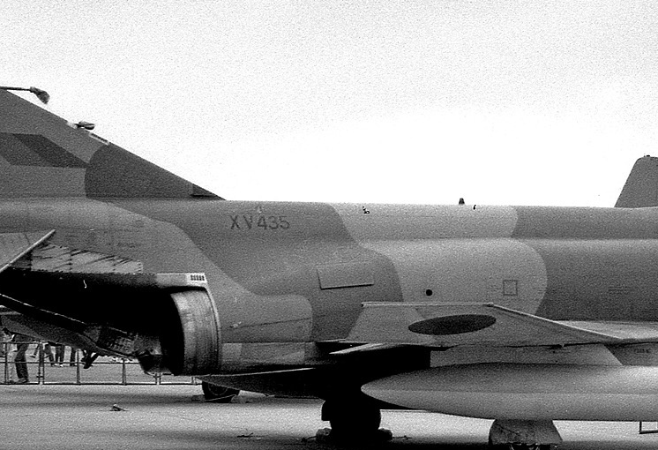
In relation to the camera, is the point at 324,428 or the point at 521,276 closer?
the point at 521,276

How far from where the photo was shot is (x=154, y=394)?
91.8ft

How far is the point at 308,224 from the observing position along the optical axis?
14890 mm

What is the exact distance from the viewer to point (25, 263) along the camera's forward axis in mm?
13890

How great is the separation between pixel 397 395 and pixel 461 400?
0.69m

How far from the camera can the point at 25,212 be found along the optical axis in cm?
1397

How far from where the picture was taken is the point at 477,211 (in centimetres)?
1550

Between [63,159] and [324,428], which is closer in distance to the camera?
[63,159]

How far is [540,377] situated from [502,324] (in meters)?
0.63

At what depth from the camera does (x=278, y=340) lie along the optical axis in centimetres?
1397

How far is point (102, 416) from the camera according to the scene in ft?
69.8

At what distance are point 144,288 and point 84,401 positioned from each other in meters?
11.8

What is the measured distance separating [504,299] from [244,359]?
2940 millimetres

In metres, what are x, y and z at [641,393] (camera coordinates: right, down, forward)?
(3.05, 1.64, 13.01)

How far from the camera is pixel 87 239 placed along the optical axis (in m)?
14.1

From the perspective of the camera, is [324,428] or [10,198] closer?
[10,198]

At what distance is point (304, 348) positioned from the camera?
14141 millimetres

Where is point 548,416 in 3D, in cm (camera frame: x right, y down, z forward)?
(211, 184, 1288)

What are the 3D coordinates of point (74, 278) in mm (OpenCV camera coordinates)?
(-2589, 548, 14003)

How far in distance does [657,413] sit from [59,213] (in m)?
6.37

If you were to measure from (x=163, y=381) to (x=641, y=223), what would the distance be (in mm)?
21680
